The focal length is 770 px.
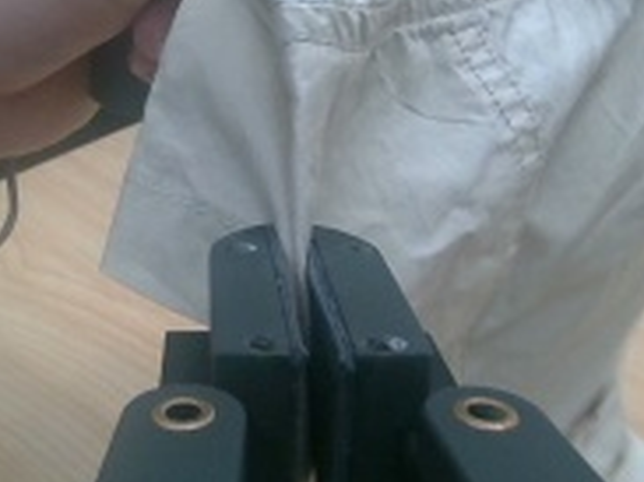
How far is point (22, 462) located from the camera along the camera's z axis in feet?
0.889

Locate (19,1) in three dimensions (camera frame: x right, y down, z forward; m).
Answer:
(-0.066, -0.053, 0.160)

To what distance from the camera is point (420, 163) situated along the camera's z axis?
0.125 metres

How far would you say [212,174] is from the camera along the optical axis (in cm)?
12.0

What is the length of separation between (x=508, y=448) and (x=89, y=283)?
1.066 feet

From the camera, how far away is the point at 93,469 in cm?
27.1

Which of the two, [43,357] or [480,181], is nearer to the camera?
[480,181]

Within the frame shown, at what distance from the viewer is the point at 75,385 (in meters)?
0.307

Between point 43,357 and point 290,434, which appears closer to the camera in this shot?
point 290,434

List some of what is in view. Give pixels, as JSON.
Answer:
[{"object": "cloth", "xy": [466, 86]}]

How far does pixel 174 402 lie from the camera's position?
0.071 meters

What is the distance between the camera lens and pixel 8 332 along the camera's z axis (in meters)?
0.334

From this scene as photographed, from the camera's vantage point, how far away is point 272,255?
0.325 ft

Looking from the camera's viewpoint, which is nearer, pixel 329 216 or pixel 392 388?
pixel 392 388

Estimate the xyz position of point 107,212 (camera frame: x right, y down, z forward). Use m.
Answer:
(-0.123, -0.016, 0.425)

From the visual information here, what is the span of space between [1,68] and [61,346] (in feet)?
0.609

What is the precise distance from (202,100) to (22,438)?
0.213 metres

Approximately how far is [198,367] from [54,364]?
10.04 inches
